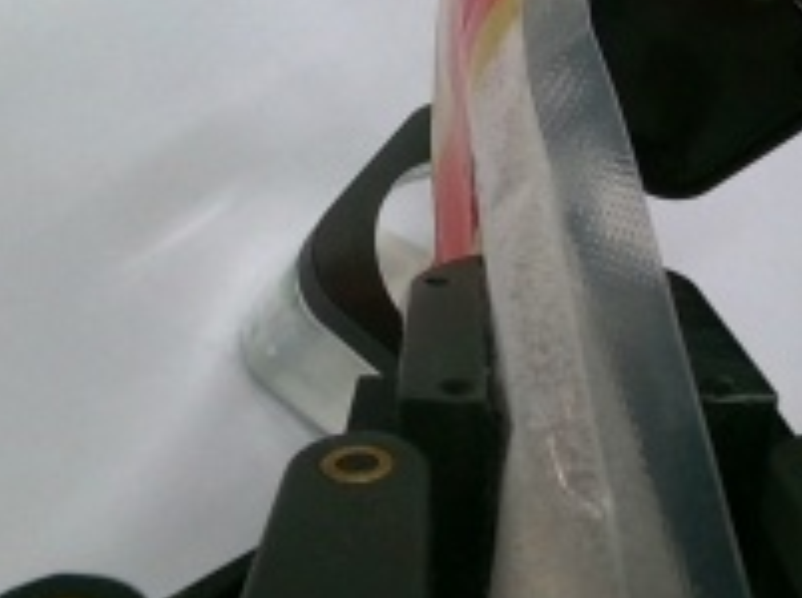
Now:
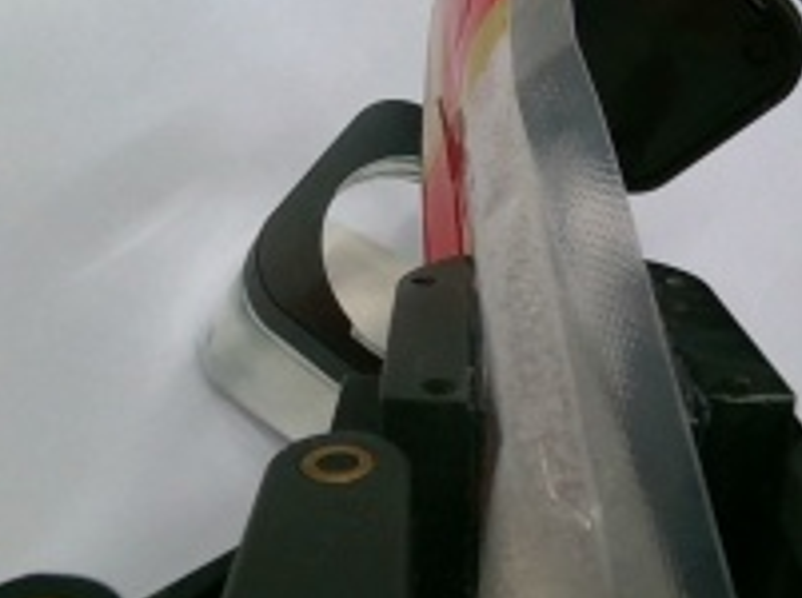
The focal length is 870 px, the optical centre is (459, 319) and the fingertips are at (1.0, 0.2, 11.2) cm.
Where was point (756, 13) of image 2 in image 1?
out of view
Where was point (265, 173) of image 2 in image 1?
[307, 171]
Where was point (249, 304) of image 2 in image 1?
[301, 298]
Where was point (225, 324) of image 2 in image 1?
[273, 318]
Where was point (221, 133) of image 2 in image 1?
[265, 131]
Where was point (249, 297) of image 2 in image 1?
[302, 291]
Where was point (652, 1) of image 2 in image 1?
[704, 11]
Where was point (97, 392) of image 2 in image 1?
[142, 382]
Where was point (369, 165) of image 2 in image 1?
[422, 165]
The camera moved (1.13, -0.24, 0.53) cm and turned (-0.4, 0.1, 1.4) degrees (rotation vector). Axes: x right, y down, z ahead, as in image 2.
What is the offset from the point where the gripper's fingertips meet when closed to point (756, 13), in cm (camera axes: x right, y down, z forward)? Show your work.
Same point in image 1: out of view, so can't triangulate
Estimated depth ≈ 18.5 cm
Right of the camera = (x - centre x) · depth / focal length = (756 - 459) · 18.5 / 870 = 6.3 cm
Down from the camera = (y - centre y) · depth / focal length = (13 - 319) · 18.5 / 870 = -6.5 cm
Offset = (right, down, depth) - fingertips = (6.3, -6.5, 18.5) - (1.0, 0.2, 11.2) = (5.3, -6.7, 7.3) cm
Would closing now pinch that exact spot? no
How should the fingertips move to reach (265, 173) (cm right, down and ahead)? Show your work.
Same point in image 1: (307, 171)
Lens distortion: small
With the camera's turn undone = (307, 171) rotated by (0.4, -0.1, -1.4) degrees = (302, 168)
Disparity in x = 302 - 265 = 37 px
Pixels from centre = 302 - 459 = -157 px
Depth = (focal length · move right - pixels from centre · move ahead) / disparity = (870 · 1.13 - (-157) · 0.53) / 37 = (983.1 - (-83.21)) / 37 = 1066.31 / 37 = 28.8 cm
Right of the camera = (x - centre x) · depth / focal length = (265 - 459) · 28.8 / 870 = -6.4 cm
Down from the camera = (y - centre y) · depth / focal length = (173 - 319) · 28.8 / 870 = -4.8 cm
Offset = (right, down, depth) - fingertips = (-6.4, -4.8, 28.8) - (1.0, 0.2, 11.2) = (-7.4, -5.0, 17.6) cm
Would closing now pinch that exact spot? no
